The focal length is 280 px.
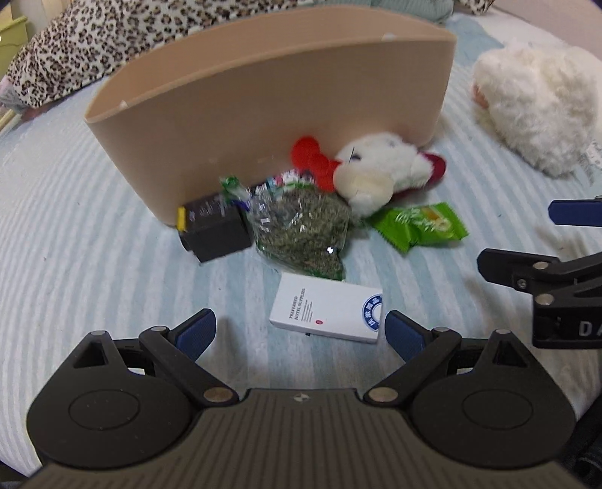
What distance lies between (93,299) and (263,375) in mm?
150

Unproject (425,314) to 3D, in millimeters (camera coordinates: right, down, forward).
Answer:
(77, 44, 159)

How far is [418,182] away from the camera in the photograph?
0.184 meters

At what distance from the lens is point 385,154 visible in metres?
0.176

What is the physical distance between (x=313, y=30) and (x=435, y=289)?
0.320 m

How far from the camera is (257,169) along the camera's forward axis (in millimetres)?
188

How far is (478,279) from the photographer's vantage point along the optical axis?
16.8 cm

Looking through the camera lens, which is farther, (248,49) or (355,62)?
(248,49)

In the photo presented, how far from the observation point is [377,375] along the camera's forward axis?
0.462 feet

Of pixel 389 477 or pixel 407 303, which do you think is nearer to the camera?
pixel 389 477

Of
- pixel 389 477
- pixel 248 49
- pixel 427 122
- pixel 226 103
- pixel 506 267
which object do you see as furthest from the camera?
pixel 248 49

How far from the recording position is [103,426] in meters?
0.039

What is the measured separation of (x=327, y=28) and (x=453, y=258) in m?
0.305

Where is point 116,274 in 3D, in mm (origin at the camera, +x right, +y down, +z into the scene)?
(-147, 24, 187)

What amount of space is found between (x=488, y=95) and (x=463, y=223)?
0.494ft

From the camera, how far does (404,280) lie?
0.173 m

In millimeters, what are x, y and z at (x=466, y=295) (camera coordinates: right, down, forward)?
(110, 34, 162)

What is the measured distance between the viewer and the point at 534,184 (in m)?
0.210

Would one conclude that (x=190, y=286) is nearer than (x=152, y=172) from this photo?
No

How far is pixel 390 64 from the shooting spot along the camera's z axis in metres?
0.150

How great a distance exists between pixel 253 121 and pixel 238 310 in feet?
0.378

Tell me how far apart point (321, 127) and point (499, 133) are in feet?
0.749

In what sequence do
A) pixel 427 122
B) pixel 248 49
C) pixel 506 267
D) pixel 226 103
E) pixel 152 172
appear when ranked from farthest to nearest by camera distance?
pixel 248 49
pixel 427 122
pixel 152 172
pixel 226 103
pixel 506 267
